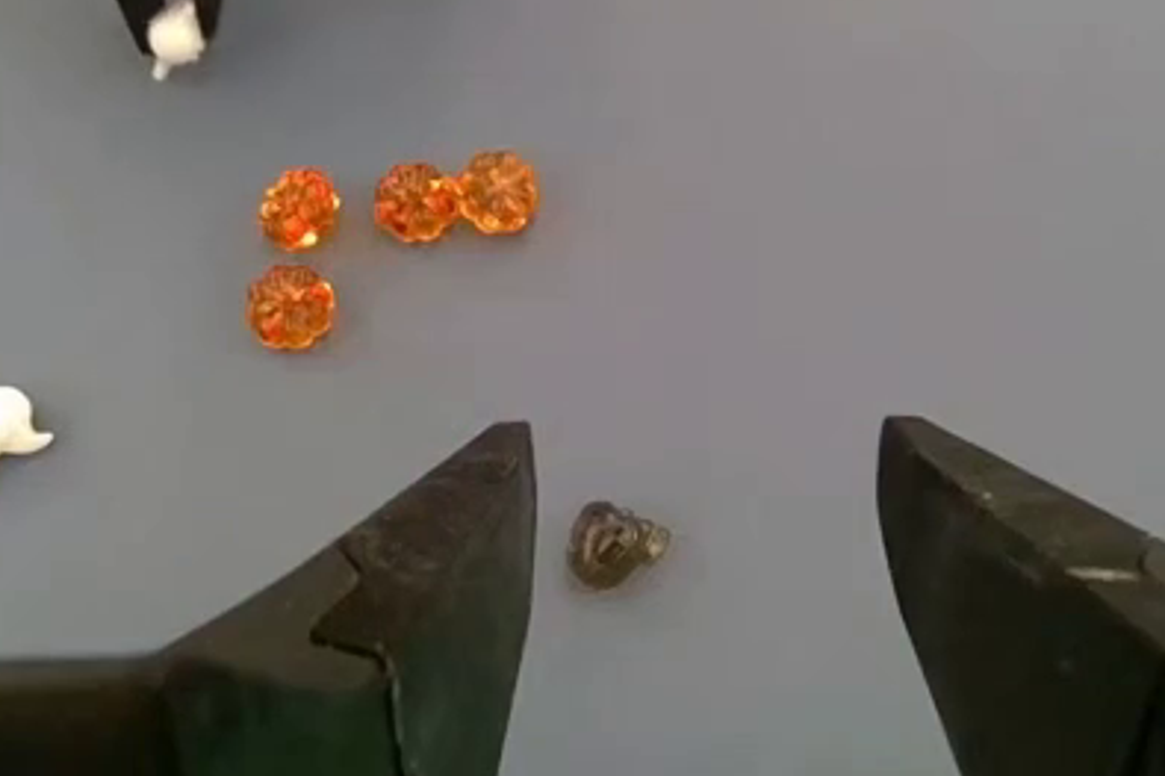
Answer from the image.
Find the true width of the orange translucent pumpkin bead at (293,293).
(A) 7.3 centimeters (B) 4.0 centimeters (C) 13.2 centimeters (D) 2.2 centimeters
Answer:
(D)
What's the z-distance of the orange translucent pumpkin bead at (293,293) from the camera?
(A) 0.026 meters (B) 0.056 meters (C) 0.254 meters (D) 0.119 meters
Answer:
(C)
